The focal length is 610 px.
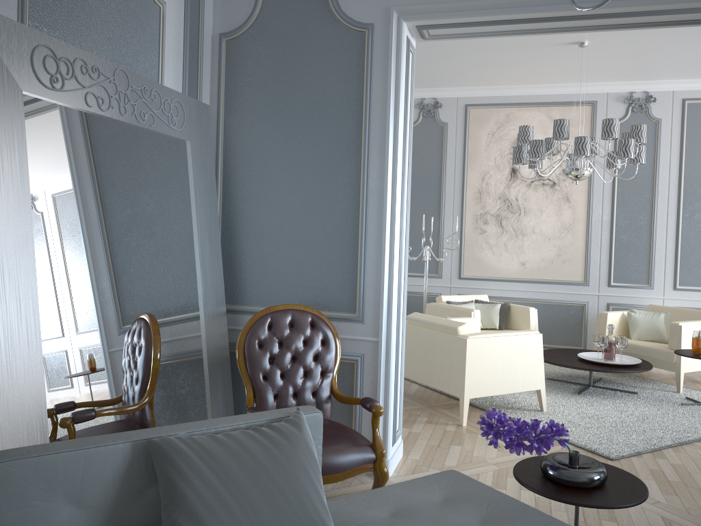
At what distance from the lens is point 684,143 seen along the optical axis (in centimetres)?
582

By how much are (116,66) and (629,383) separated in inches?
180

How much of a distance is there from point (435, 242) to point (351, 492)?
4028 millimetres

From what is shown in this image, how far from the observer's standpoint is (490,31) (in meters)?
2.98

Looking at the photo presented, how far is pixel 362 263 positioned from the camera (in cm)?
294

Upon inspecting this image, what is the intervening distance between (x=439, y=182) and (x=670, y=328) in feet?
8.69

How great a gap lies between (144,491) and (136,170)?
141cm

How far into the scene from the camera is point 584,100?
6.06m

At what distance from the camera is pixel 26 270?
1.85 m

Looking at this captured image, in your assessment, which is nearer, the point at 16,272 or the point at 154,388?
the point at 16,272

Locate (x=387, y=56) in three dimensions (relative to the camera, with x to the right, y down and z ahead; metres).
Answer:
(0.18, -0.94, 2.90)

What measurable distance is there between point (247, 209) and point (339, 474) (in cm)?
140

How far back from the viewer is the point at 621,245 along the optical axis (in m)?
5.99

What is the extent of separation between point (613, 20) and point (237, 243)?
2.09 meters

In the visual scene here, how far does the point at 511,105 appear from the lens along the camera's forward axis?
624 centimetres

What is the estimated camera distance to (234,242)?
3.14 metres

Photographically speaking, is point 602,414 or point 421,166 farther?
point 421,166

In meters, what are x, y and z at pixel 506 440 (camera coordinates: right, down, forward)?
(0.49, 0.59, 1.91)

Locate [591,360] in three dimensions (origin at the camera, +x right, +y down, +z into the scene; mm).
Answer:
(1852, 832, 4672)

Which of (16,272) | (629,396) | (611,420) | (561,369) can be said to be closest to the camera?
(16,272)

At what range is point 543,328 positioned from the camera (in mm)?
6204

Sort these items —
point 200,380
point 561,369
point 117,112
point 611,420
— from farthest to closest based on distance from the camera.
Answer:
point 561,369, point 611,420, point 200,380, point 117,112

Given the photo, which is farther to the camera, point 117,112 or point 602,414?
point 602,414
